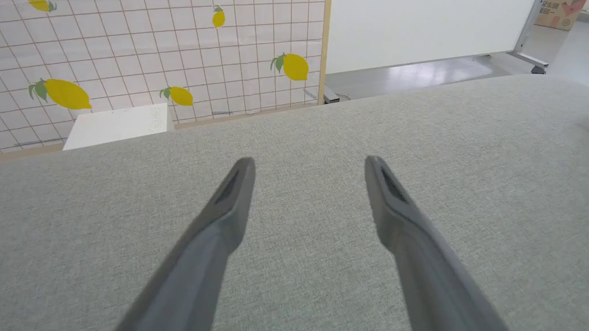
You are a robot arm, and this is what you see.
what depth is pixel x=304, y=206 at
[centimetres] A rough figure will do. Tell me briefly.
=> Looks like 23 cm.
Straight-line distance, pixel x=539, y=300 to pixel x=360, y=234 (centimetres)? A rough figure will do. Tell me briefly.
=> The distance is about 12 cm.
Find the depth of pixel x=142, y=101. [centimetres] A rough figure will do. Tell me briefly.
=> Depth: 75 cm.
